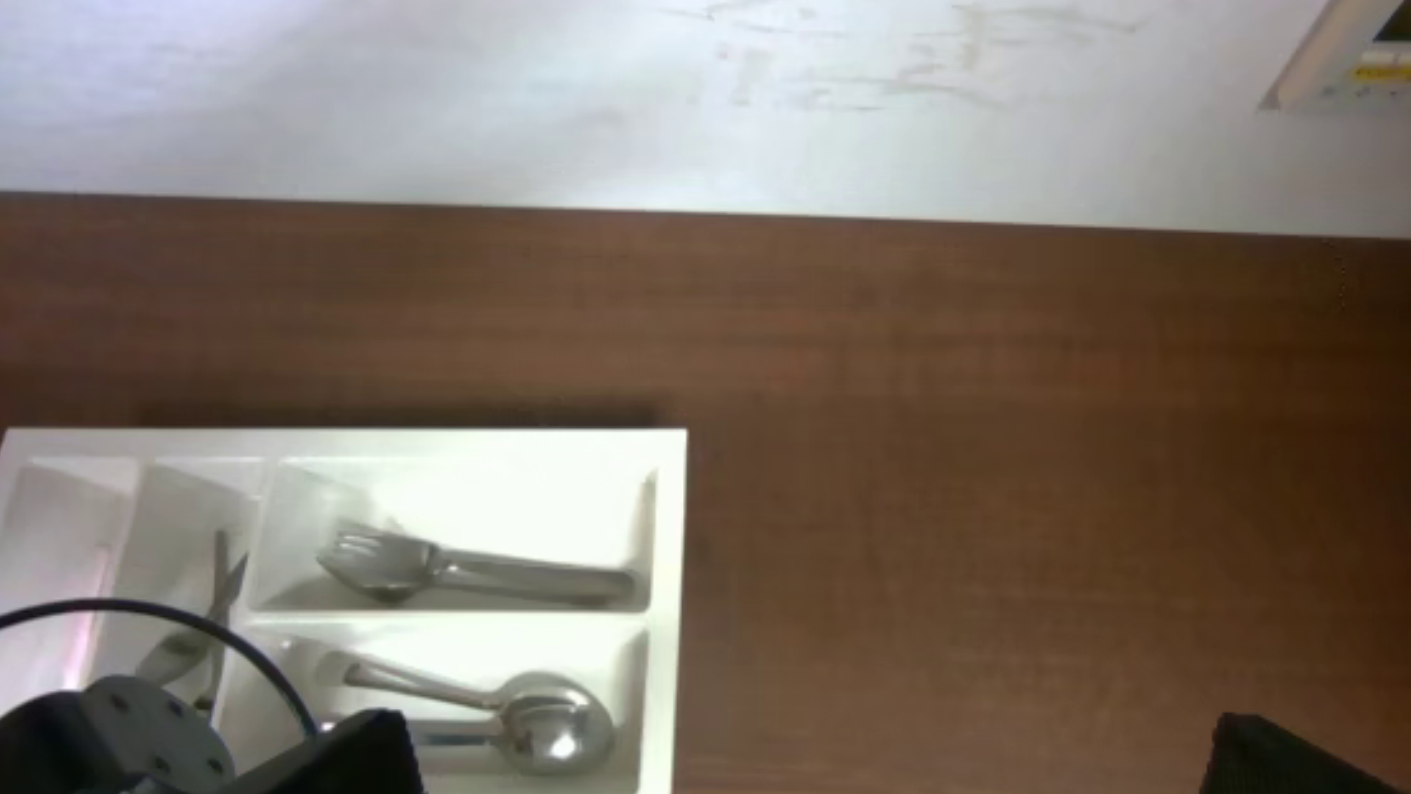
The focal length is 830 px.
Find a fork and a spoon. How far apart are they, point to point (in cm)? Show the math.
Fork: pixel (391, 565), depth ≈ 53.3 cm
Spoon: pixel (549, 728), depth ≈ 49.8 cm
Offset across the image ≈ 14.7 cm
Depth offset = 53.3 − 49.8 = 3.5 cm
Straight-line distance = √(offset across the image² + depth offset²) = √(14.7² + 3.5²) = 15.1 cm
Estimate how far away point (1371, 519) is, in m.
0.56
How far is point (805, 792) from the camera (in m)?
0.50
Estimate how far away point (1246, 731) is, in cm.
8.7
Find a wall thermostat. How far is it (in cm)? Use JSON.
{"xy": [1407, 52], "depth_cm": 46.5}
